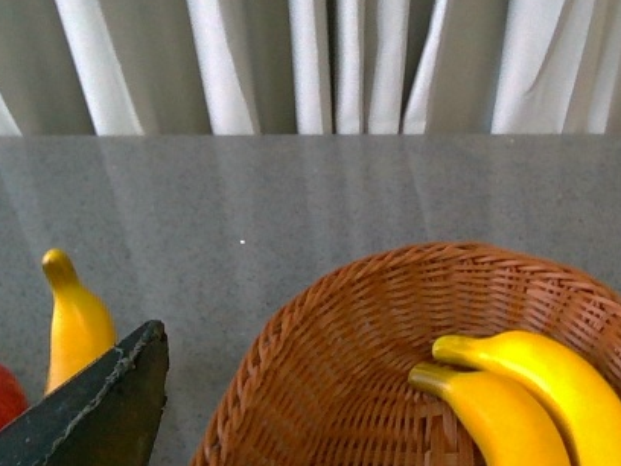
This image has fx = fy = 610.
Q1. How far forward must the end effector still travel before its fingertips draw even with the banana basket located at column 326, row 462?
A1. Approximately 13.9 centimetres.

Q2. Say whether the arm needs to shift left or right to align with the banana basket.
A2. Left.

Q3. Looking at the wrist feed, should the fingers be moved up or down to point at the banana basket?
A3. Down.

